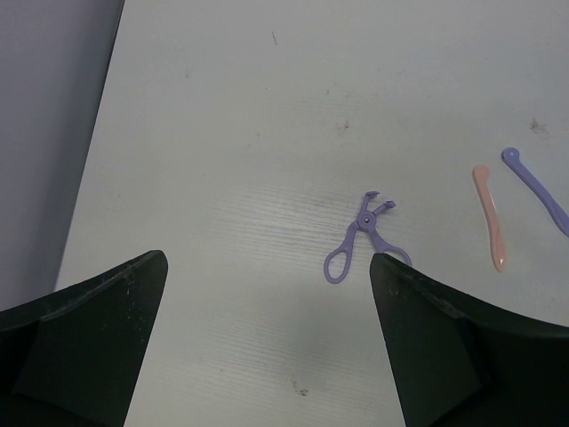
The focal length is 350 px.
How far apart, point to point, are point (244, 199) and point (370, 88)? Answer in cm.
18.0 cm
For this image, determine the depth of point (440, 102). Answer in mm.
361 mm
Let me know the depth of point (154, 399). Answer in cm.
35.1 cm
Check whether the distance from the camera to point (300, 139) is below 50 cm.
yes
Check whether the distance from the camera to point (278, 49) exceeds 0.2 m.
yes
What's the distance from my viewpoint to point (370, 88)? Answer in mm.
372 mm
